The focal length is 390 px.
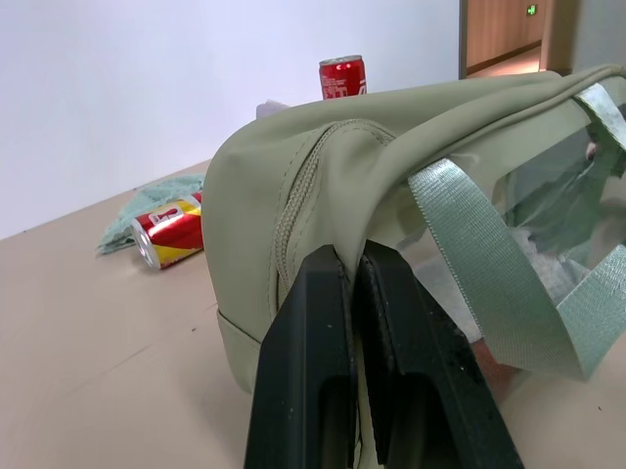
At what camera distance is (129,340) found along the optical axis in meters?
0.294

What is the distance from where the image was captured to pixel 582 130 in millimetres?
145

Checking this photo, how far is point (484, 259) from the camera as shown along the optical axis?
10.1 centimetres

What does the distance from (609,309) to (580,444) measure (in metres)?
0.102

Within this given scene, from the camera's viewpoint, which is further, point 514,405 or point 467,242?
point 514,405

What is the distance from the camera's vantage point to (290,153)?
0.121 metres

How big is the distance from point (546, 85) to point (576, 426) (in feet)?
0.518

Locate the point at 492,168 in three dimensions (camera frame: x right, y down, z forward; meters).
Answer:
(0.054, -0.020, 0.115)

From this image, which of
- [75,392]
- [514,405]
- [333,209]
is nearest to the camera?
[333,209]

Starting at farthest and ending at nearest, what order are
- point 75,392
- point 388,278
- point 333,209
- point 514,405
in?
point 75,392
point 514,405
point 333,209
point 388,278

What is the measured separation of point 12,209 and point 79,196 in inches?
3.27

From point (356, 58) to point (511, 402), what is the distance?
420 mm

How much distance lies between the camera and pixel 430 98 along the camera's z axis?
5.00 inches

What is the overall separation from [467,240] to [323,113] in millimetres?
63

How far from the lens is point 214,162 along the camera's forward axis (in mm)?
147

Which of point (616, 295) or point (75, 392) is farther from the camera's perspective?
point (75, 392)

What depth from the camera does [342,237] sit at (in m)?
0.091

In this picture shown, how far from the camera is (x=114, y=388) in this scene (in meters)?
0.252

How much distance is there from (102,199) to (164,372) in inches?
16.74

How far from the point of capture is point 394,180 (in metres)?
0.098

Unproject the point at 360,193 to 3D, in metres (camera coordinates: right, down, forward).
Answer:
(0.012, -0.010, 0.095)

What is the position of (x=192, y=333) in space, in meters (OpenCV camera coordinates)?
(-0.091, 0.075, 0.290)

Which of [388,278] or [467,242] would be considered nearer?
[388,278]
